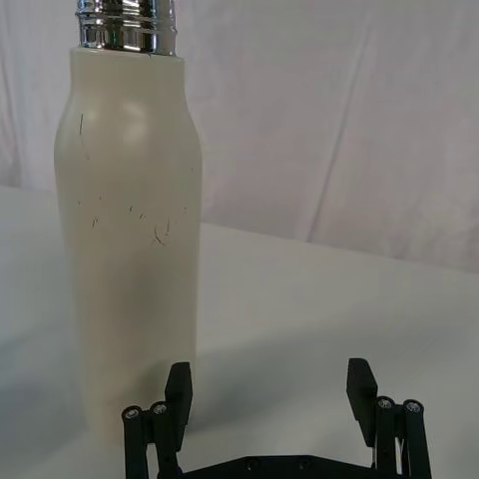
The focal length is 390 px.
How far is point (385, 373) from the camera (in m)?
0.299
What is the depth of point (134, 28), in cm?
14.8
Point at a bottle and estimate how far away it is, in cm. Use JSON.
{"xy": [128, 169], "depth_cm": 15.7}
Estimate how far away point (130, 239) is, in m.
0.169
